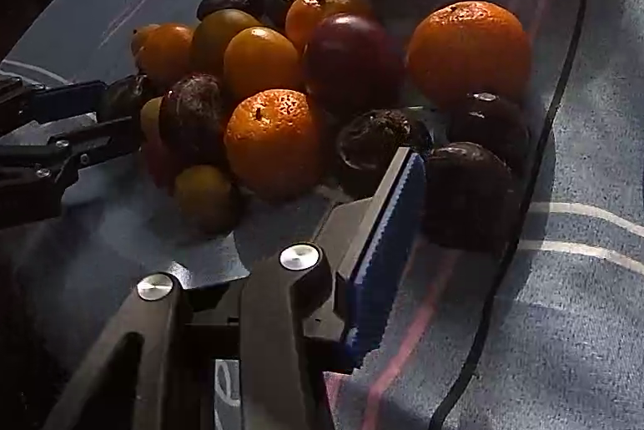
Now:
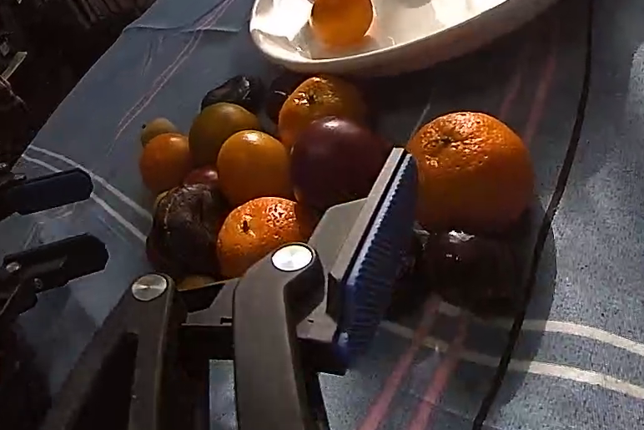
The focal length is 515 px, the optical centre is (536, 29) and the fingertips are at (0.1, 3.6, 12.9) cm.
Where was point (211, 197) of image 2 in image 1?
[218, 91]
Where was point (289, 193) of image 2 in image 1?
[301, 86]
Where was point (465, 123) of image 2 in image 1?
[469, 11]
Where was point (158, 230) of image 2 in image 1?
[165, 121]
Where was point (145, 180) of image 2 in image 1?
[145, 77]
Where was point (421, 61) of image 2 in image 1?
out of view
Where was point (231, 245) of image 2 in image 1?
[243, 132]
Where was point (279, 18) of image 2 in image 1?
out of view
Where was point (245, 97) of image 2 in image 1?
[246, 2]
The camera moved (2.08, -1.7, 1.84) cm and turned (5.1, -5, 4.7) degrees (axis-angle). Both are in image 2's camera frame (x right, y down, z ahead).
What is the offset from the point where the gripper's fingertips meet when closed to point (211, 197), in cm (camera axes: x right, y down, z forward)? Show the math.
In image 1: (218, 91)
Lens distortion: too large to triangulate
Depth ≈ 17.4 cm
Right of the camera ≈ -13.5 cm
Down from the camera ≈ 7.0 cm
From the fingertips = (right, down, depth) - fingertips = (-13.5, 7.0, 17.4) - (0.1, 3.6, 12.9) = (-13.6, 3.4, 4.5) cm
If I closed now, would that point be between the fingertips? no
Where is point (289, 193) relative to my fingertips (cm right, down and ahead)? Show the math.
In image 1: (301, 86)
Lens distortion: too large to triangulate
Depth ≈ 18.6 cm
Right of the camera ≈ -10.1 cm
Down from the camera ≈ 6.7 cm
From the fingertips = (right, down, depth) - fingertips = (-10.1, 6.7, 18.6) - (0.1, 3.6, 12.9) = (-10.2, 3.1, 5.7) cm
If I closed now, would that point be between the fingertips? no
